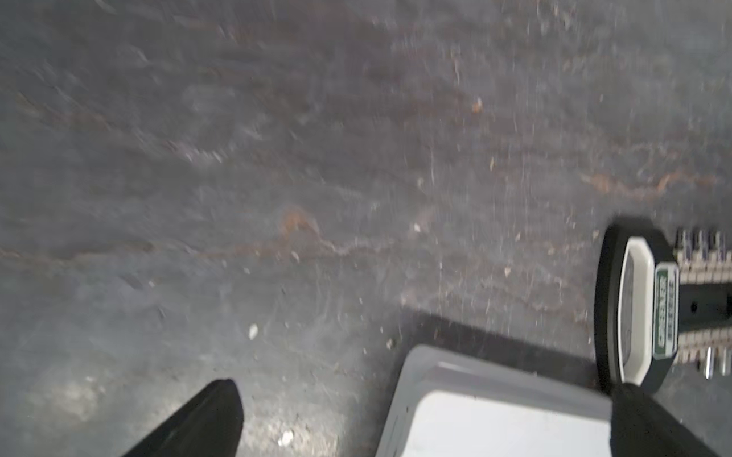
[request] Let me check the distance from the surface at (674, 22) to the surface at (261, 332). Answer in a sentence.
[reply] From the surface at (674, 22) to the surface at (261, 332) it is 24 centimeters.
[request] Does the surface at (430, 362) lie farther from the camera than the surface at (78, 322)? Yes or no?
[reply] yes
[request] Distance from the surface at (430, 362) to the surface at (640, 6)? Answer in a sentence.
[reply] The straight-line distance between the surface at (640, 6) and the surface at (430, 362) is 19 centimeters.
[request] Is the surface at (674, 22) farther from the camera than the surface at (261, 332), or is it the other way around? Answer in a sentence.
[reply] Out of the surface at (674, 22) and the surface at (261, 332), the one further from the camera is the surface at (674, 22).
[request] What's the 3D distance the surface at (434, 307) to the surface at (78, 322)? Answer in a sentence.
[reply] In the real scene, the surface at (434, 307) and the surface at (78, 322) are separated by 12 centimeters, point to point.
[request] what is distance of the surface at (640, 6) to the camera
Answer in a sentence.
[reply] The surface at (640, 6) sits 16 centimeters from the camera.
